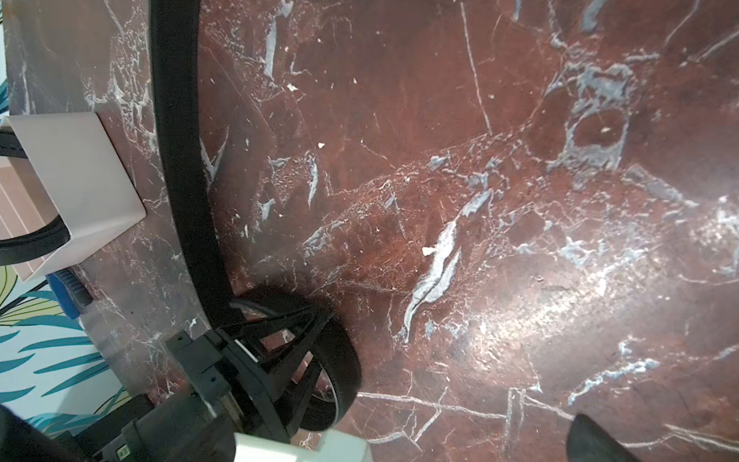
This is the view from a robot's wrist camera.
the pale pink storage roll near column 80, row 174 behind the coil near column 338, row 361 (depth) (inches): 3.8
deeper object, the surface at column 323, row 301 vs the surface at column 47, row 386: surface at column 47, row 386
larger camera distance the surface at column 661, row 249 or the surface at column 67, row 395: surface at column 67, row 395
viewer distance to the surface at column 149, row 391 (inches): 24.9
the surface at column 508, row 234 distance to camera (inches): 7.3
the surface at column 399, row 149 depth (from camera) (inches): 8.2
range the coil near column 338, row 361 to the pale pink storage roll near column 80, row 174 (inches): 12.7
